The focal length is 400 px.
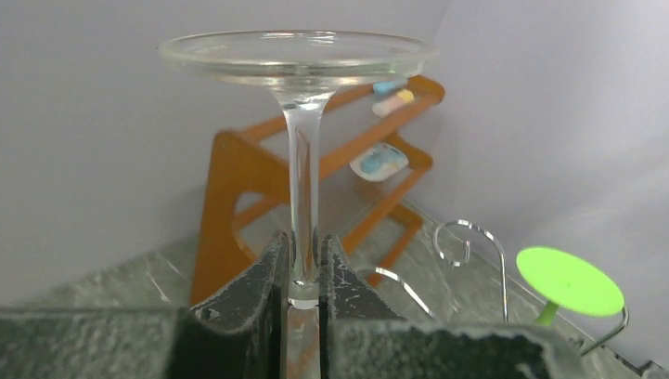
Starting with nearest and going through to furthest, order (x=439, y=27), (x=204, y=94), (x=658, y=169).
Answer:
(x=204, y=94) → (x=658, y=169) → (x=439, y=27)

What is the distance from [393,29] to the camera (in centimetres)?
77.2

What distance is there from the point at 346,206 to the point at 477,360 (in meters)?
0.60

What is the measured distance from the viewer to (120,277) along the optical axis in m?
0.58

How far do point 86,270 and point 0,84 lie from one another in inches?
11.41

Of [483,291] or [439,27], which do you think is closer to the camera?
[483,291]

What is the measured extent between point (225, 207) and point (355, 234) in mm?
203

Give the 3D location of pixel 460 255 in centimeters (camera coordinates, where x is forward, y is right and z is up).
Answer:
(87.2, 27.4, -14.4)

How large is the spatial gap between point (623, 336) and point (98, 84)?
3.294 feet

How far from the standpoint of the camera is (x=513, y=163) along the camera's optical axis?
854 mm

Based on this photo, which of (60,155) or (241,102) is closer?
(60,155)

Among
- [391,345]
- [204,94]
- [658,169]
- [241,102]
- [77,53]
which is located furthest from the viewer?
[658,169]

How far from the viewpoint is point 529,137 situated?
2.696 feet

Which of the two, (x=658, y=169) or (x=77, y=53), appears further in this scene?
(x=658, y=169)

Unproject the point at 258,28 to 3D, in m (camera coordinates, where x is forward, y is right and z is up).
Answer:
(0.546, -0.104, 0.220)

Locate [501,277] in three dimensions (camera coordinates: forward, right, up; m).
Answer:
(0.852, 0.354, -0.187)

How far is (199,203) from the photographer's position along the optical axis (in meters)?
0.66

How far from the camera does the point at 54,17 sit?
36.9 centimetres

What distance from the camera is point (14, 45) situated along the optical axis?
0.36 m

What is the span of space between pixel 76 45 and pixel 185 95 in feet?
0.47

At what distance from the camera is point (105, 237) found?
553mm

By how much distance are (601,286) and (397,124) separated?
0.34 m

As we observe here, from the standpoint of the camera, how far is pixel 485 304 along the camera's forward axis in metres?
0.77
